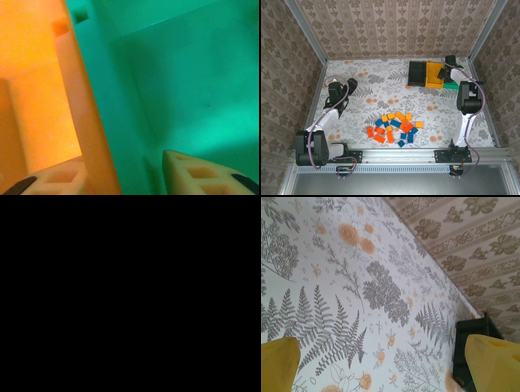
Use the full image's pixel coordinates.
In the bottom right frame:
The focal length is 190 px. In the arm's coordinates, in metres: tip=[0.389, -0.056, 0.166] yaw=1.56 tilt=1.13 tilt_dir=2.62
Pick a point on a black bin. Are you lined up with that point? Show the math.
Black bin: pixel (460, 351)
Going straight down, the gripper lands at: (272, 357)
Error right in the image ≈ 0.401 m
Error up in the image ≈ 0.021 m
Image right, in the arm's axes = (cos(yaw), sin(yaw)) = (cos(1.56), sin(1.56)) = (0.011, 1.000)
Image up, in the arm's axes = (-sin(yaw), cos(yaw)) = (-1.000, 0.011)
Move = error right × image right + error up × image up = 0.401 × (0.011, 1.000) + 0.021 × (-1.000, 0.011) = (-0.017, 0.401) m
Goal = tip + move = (0.389, -0.056) + (-0.017, 0.401) = (0.372, 0.345) m
Distance to move = √((-0.017)² + 0.401²) = 0.401 m
Lined up (within 0.02 m)? 0.401 ≥ 0.02, so no
